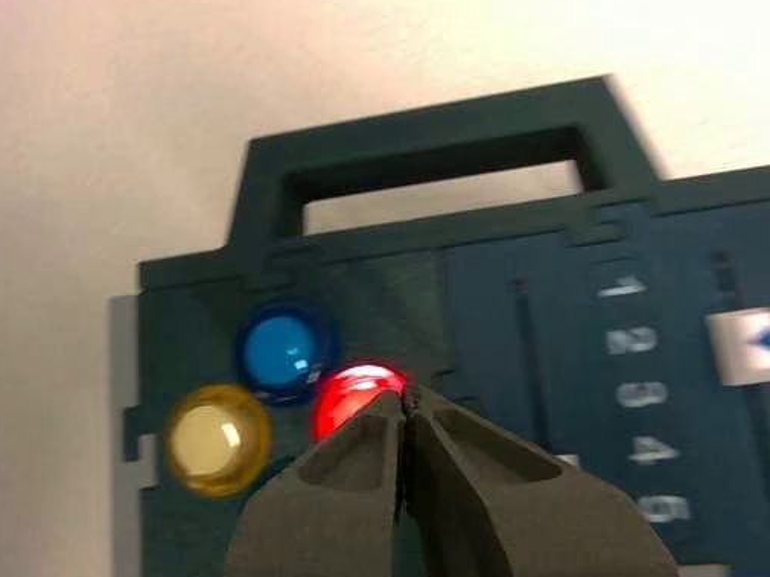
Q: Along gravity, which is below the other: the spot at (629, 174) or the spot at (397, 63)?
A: the spot at (397, 63)
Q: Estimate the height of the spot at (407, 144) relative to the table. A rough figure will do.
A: around 9 cm
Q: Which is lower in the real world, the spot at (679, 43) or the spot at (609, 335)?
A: the spot at (679, 43)
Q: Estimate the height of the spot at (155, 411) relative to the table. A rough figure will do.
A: around 9 cm
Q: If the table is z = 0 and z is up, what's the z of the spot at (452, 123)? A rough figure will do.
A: around 9 cm
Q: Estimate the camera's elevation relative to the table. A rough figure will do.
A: around 27 cm
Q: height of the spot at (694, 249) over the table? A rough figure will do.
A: around 9 cm
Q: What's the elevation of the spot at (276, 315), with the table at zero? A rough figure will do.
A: around 9 cm
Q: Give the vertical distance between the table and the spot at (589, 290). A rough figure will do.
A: around 9 cm
